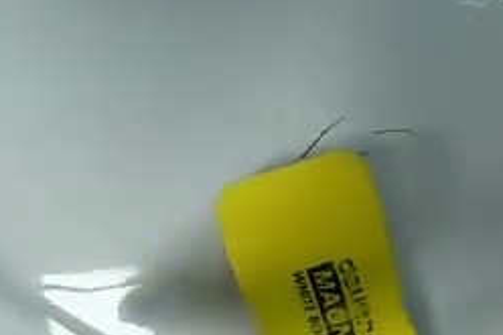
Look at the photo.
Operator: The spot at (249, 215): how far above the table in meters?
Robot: 0.024 m
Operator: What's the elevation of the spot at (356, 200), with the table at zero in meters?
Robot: 0.028 m
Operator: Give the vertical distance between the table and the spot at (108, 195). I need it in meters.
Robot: 0.000 m
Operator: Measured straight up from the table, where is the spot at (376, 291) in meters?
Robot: 0.028 m
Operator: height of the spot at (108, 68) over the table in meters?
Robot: 0.000 m
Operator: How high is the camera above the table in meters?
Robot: 0.155 m
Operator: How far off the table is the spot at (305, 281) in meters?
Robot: 0.027 m
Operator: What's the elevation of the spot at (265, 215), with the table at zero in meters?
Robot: 0.025 m
